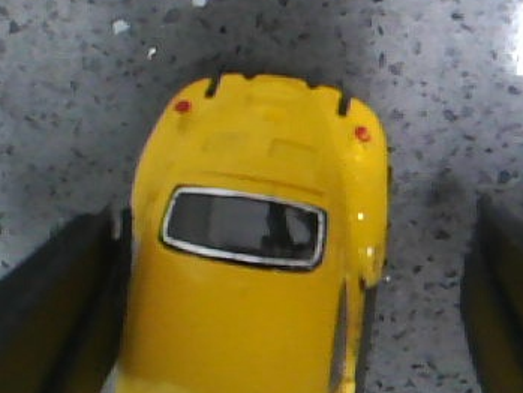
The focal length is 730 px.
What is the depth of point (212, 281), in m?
0.11
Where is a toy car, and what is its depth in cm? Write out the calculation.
Position in the image: (261, 182)
Opposite edges: (133, 273), (370, 293)
Size in pixels = √((370 - 133)² + (293 - 273)²) = 238 px
True size ≈ 3.9 cm
Distance = focal length · true size / size in pixels = 730 · 3.9 / 238 = 12.0 cm
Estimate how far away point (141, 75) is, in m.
0.15
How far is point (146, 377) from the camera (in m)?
0.11
